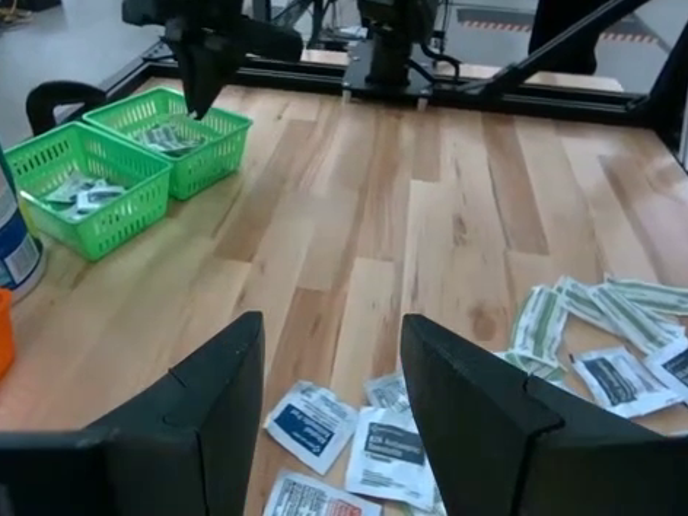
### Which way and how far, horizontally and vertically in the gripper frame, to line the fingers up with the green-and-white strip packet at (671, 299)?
The gripper should go 30.5 centimetres right and 11.2 centimetres down.

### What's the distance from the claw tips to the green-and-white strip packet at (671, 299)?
Close to 42.0 centimetres.

